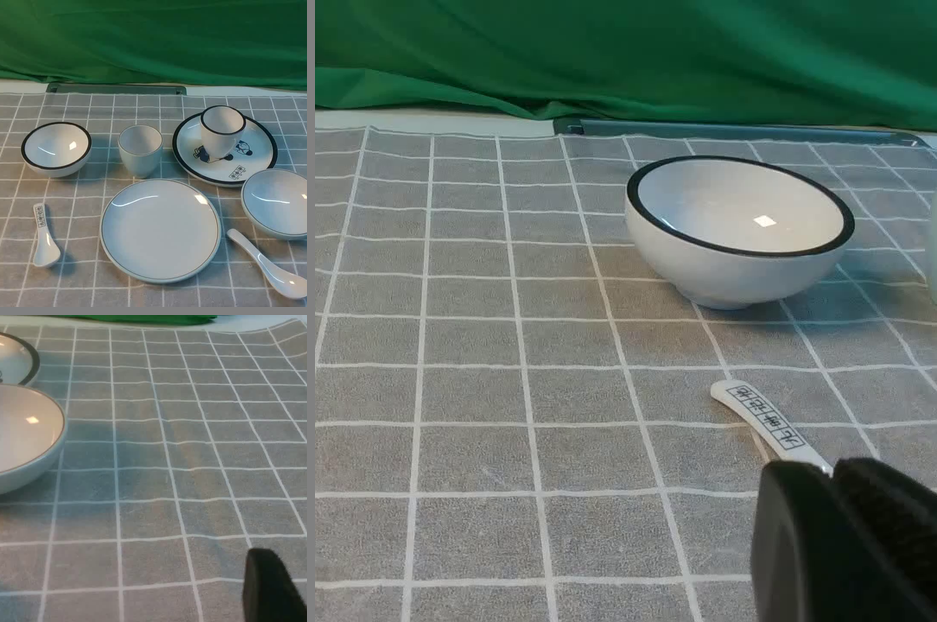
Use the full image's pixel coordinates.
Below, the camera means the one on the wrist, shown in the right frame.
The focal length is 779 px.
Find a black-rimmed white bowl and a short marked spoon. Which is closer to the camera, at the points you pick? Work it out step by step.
Black-rimmed white bowl: pixel (732, 229), depth ≈ 43.0 cm
Short marked spoon: pixel (764, 420), depth ≈ 32.4 cm
Compare the depths: 32.4 < 43.0
Answer: short marked spoon
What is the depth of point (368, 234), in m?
0.446
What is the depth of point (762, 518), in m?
0.115
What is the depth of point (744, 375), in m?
0.363
